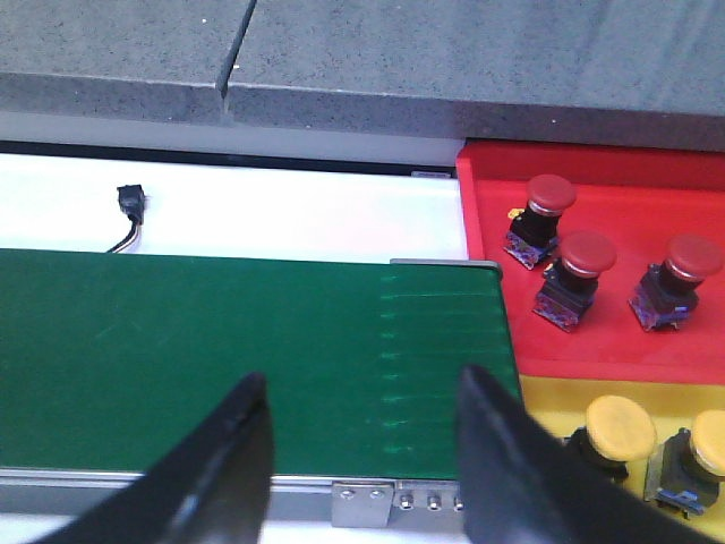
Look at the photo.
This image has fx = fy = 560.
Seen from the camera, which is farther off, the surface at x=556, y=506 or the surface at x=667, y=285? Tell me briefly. The surface at x=667, y=285 is further.
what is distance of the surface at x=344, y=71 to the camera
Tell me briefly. Its depth is about 49.8 centimeters.
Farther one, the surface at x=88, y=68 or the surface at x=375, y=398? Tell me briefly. That's the surface at x=88, y=68.
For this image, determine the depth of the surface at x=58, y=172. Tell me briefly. It's 53.8 centimeters away.
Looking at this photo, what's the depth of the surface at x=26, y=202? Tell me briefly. The surface at x=26, y=202 sits about 51.2 centimeters away.
